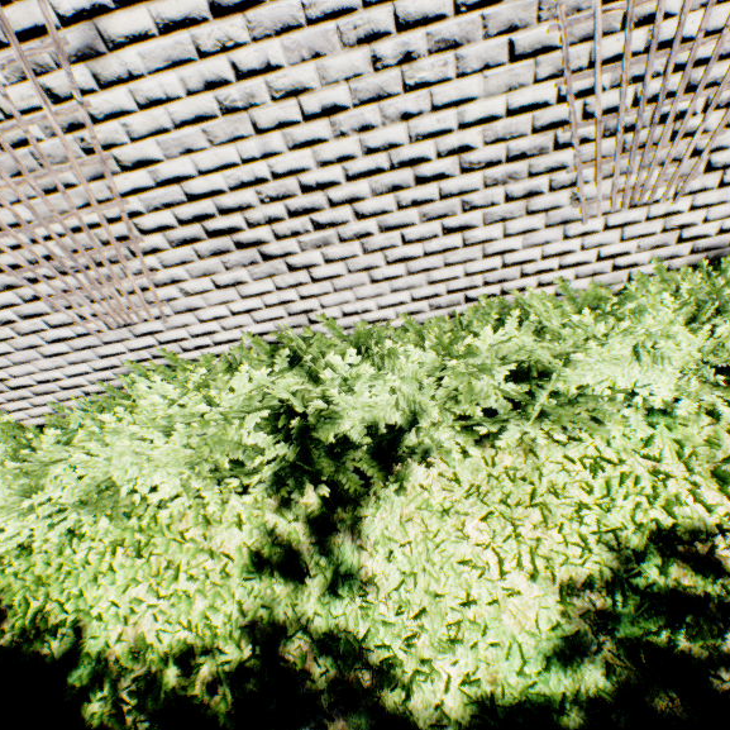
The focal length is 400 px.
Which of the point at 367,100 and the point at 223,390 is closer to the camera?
the point at 367,100

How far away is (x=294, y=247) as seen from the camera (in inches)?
101

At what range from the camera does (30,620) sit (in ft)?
10.4

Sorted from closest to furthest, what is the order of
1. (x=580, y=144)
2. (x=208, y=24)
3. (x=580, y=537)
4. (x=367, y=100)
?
1. (x=208, y=24)
2. (x=367, y=100)
3. (x=580, y=144)
4. (x=580, y=537)

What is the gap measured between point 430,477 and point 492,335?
44.5 inches

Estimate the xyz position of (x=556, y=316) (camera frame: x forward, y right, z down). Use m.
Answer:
(2.63, 1.22, -0.31)

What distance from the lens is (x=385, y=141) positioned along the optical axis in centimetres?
219

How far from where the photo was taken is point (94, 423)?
9.47 feet

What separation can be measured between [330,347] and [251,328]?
0.64 metres

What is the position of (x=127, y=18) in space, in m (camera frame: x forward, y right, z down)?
(1.76, -1.03, -1.49)

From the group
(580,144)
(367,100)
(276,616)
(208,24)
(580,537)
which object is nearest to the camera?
(208,24)

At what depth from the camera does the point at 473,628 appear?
262 cm

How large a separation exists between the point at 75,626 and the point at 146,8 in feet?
13.2

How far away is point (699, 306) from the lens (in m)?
2.58

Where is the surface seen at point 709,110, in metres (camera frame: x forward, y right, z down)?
(2.19, 1.80, -1.33)

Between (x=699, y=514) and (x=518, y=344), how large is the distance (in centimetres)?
155

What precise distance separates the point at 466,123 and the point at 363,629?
315 centimetres

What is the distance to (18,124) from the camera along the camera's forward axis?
198cm

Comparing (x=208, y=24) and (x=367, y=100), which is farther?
(x=367, y=100)

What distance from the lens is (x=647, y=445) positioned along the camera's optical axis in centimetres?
273

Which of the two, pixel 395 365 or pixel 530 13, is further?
pixel 395 365

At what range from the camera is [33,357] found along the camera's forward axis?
9.97ft

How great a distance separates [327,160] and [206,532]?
2756 mm
